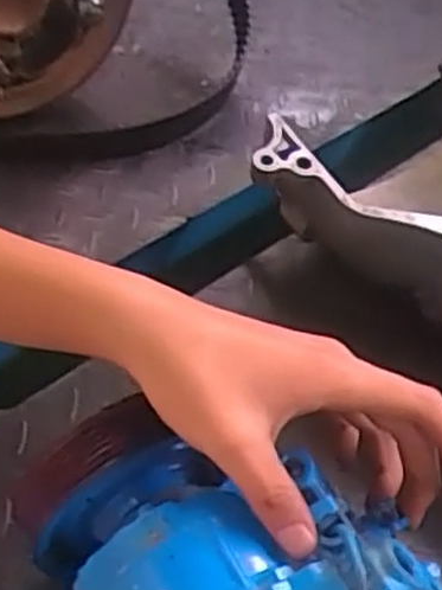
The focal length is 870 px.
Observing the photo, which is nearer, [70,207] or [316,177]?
[316,177]

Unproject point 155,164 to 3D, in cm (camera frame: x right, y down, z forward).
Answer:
(-5.1, -10.2, 71.5)

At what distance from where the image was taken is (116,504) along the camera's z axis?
0.41m

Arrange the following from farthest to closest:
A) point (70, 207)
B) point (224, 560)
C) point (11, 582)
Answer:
point (70, 207) → point (11, 582) → point (224, 560)

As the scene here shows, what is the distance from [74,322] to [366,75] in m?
0.51

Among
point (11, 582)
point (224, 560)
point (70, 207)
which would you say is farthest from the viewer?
point (70, 207)

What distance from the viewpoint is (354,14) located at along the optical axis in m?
0.88

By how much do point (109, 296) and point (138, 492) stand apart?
0.10m

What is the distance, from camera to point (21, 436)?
53.1 centimetres

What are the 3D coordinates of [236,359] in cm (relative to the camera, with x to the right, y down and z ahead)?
(0.7, 2.9, 37.6)

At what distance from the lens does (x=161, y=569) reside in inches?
14.28

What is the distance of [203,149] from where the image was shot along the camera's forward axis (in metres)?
0.73

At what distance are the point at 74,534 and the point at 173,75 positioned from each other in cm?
50.8

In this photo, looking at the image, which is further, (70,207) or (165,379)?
(70,207)

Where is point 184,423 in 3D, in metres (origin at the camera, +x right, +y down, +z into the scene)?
(-0.016, 0.057, 0.376)

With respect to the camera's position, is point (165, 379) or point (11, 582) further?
point (11, 582)

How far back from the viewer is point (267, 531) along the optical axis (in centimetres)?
37.1

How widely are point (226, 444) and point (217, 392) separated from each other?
23mm

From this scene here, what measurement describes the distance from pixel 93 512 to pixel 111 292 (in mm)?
106

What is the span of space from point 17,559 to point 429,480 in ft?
0.77

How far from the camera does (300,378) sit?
1.216 feet

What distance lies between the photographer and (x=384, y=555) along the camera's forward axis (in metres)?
0.35

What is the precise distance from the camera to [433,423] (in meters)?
0.38
